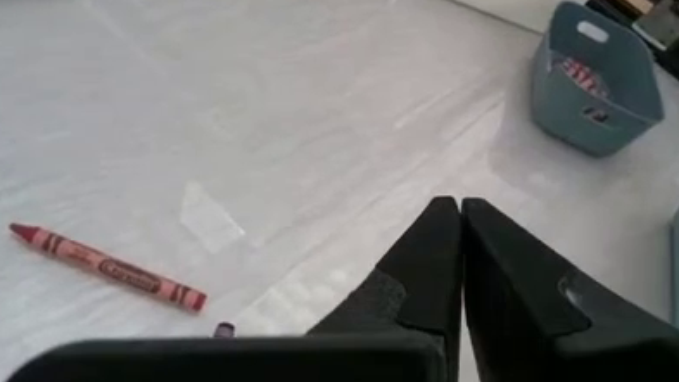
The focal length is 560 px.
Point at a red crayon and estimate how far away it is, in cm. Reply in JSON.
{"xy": [54, 244], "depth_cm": 25.7}
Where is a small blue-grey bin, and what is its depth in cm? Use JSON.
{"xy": [593, 121], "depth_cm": 48.1}
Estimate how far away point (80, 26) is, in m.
0.363
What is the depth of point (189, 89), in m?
0.365
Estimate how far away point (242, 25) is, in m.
0.434
